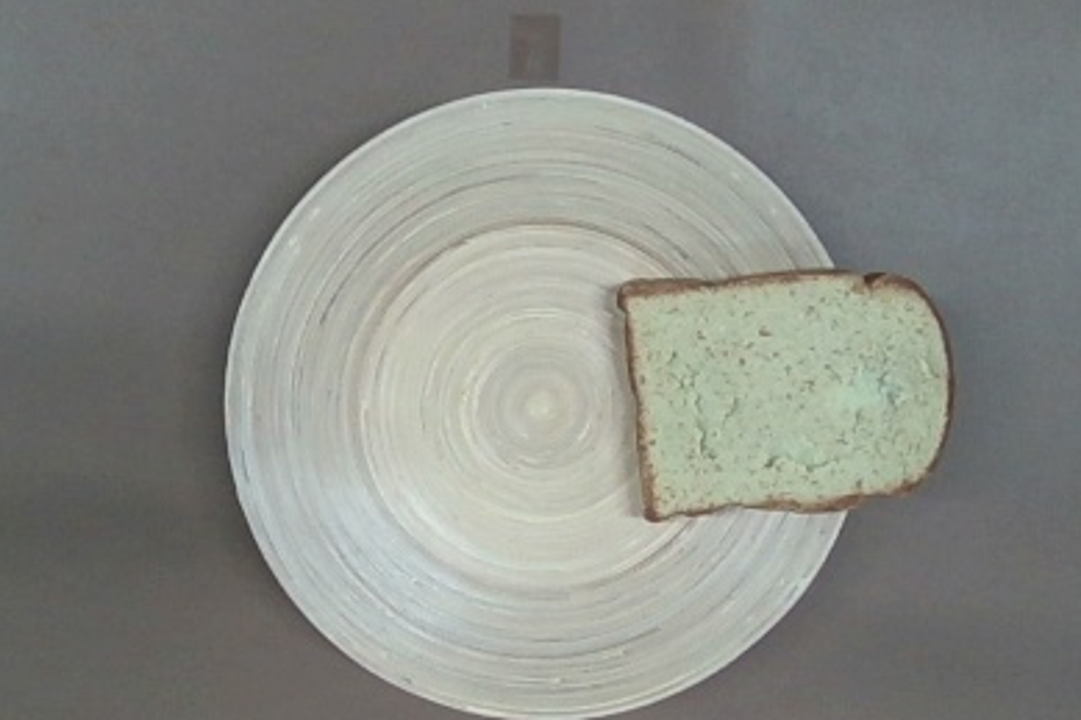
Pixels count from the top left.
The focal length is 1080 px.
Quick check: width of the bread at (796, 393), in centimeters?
Roughly 13.7 cm.
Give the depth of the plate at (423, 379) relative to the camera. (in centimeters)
Roughly 52.5 cm.
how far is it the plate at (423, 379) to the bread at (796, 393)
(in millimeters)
Roughly 175 mm.
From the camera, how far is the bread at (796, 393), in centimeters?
Roughly 48.2 cm.
